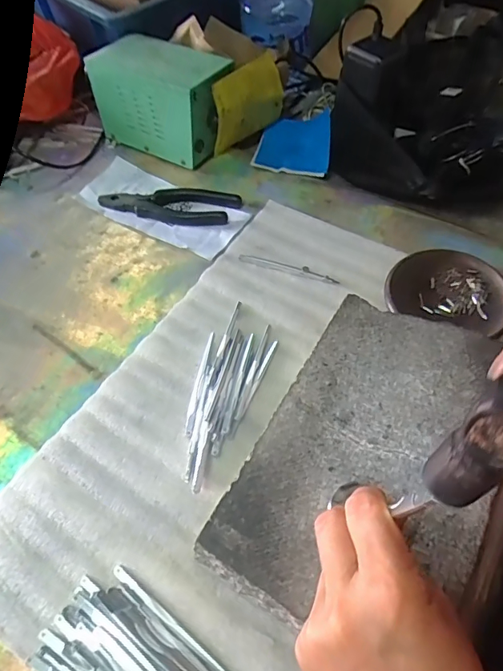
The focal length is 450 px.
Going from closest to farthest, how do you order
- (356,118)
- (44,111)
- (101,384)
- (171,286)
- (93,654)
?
1. (93,654)
2. (101,384)
3. (171,286)
4. (356,118)
5. (44,111)

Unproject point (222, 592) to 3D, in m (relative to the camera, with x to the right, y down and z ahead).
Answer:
(-0.020, 0.178, 0.312)

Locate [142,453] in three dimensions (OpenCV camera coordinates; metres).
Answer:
(-0.090, 0.097, 0.369)

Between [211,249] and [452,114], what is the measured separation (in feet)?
1.166

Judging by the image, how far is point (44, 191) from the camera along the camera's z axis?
0.575m

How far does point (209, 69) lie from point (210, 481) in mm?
458

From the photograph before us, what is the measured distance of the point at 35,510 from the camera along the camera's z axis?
344 mm

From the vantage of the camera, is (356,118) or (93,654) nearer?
(93,654)

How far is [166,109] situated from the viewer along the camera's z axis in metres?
0.535

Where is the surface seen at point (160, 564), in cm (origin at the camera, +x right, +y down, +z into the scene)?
(-6.5, 16.5, 32.4)

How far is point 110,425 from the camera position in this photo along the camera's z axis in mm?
383

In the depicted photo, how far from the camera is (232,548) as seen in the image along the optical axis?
27.5cm

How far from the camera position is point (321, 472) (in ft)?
0.983

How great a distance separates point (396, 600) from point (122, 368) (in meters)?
0.304

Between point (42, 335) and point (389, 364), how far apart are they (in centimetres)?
32.9

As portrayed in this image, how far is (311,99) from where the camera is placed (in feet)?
2.325

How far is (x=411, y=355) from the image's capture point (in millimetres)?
347

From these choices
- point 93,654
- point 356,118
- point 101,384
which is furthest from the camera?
point 356,118

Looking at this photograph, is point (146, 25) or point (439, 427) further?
point (146, 25)

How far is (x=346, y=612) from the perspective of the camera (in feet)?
0.600

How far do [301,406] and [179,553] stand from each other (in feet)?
0.457

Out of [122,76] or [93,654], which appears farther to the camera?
[122,76]

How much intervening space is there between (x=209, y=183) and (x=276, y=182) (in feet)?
0.274
